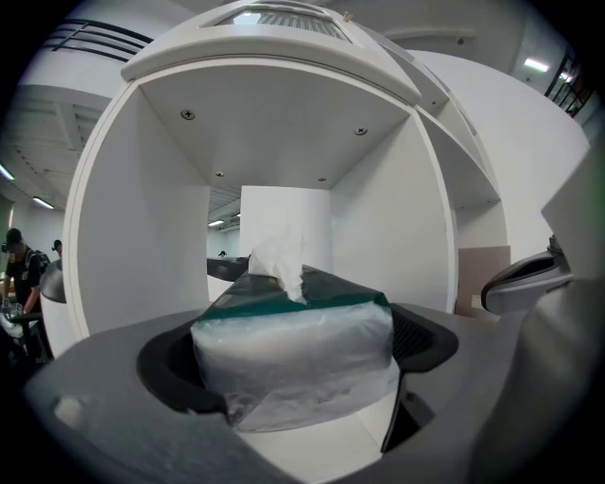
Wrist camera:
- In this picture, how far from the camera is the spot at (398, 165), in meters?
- 0.129 meters.
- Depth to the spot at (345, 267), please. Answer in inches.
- 10.0 inches.
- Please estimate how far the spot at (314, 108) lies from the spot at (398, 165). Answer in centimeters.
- 10.5 centimeters.
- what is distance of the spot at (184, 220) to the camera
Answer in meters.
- 0.166 meters.
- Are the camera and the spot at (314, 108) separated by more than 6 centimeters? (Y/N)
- Y.
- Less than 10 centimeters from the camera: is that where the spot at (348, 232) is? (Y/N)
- N.
